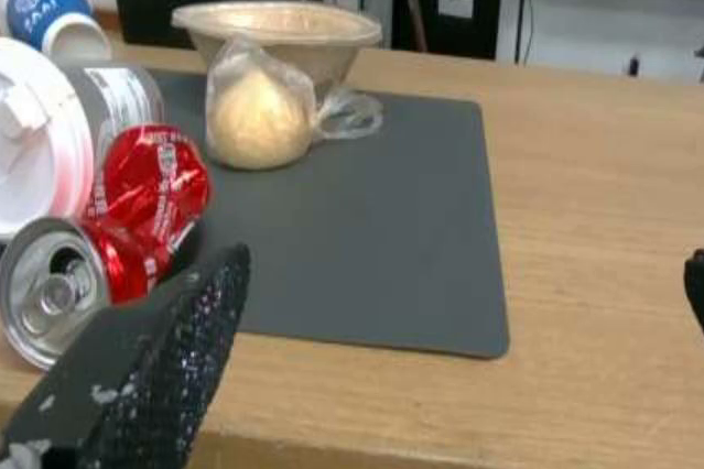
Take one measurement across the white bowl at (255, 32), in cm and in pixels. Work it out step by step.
Real span ≈ 18.4 cm
Opposite edges: (174, 11), (354, 59)
Apparent span = sqrt((354 - 174)^2 + (59 - 11)^2) = 186 px
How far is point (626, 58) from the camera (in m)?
2.812
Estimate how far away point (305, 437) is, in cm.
20.9
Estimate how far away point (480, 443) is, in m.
0.213
